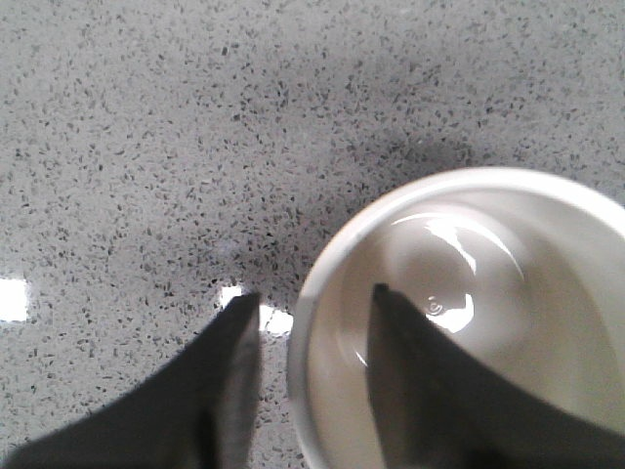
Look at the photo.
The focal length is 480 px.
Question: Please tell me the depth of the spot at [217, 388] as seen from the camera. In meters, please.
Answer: Approximately 0.075 meters

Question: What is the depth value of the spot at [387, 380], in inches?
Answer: Approximately 4.1 inches

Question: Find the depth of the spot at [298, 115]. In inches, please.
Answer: Approximately 7.9 inches

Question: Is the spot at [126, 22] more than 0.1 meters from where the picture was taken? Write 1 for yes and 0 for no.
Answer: 1

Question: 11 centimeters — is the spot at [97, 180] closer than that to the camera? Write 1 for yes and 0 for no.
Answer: 0

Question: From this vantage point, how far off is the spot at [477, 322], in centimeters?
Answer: Approximately 18.7 centimeters

